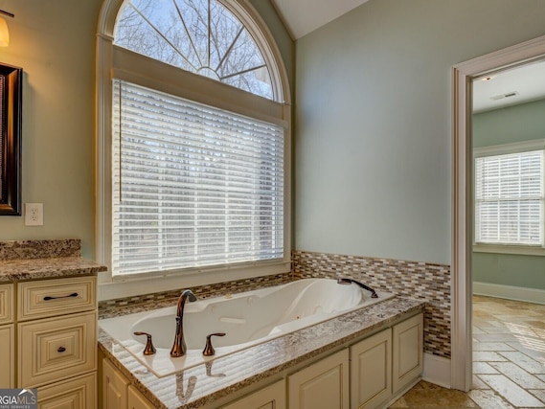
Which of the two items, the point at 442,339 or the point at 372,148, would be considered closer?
the point at 442,339

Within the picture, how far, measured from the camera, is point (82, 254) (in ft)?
6.59

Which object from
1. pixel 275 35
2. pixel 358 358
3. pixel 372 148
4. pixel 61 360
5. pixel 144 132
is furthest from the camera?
pixel 275 35

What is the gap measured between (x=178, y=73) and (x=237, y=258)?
1583 millimetres

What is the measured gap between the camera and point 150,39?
7.76ft

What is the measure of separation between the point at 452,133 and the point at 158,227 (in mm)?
2211

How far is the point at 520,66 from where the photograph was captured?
1996 millimetres

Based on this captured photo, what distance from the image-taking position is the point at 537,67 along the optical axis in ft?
11.0

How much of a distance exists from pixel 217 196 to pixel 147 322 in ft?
3.64

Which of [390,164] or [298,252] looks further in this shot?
[298,252]

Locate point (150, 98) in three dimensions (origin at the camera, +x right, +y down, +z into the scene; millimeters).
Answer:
(-862, -755, 2274)

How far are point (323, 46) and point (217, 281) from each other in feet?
8.05

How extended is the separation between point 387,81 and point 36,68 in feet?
8.06

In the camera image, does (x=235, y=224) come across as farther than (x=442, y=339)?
Yes

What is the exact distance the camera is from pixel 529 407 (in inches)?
75.6

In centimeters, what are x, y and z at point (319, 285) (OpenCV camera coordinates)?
(43, 74, 287)

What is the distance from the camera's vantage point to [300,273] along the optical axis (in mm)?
3242

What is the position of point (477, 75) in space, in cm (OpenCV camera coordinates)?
(142, -89, 214)

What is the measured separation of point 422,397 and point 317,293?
1084mm

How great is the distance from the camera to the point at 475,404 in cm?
197

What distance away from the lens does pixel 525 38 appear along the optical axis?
1.93 m

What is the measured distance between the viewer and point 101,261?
2.06 metres

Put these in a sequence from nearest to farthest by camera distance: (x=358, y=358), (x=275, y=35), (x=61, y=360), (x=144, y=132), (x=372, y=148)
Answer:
(x=61, y=360), (x=358, y=358), (x=144, y=132), (x=372, y=148), (x=275, y=35)
